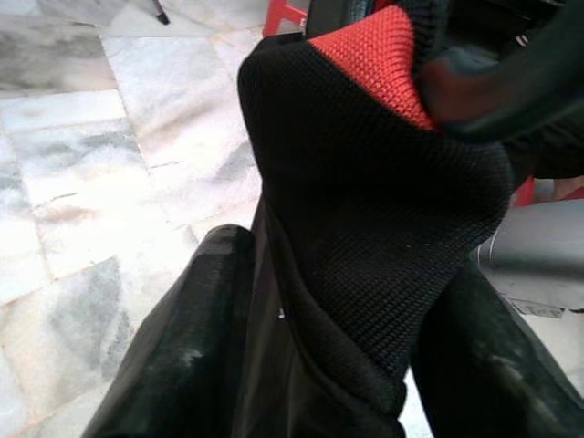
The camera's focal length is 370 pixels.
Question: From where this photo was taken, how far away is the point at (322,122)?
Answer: about 6.0 cm

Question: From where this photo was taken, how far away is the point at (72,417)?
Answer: about 68.9 cm

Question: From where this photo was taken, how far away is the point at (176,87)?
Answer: about 107.0 cm

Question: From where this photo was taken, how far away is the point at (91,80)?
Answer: about 103.3 cm

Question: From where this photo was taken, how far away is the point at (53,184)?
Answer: about 88.2 cm

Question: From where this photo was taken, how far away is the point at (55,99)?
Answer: about 99.0 cm

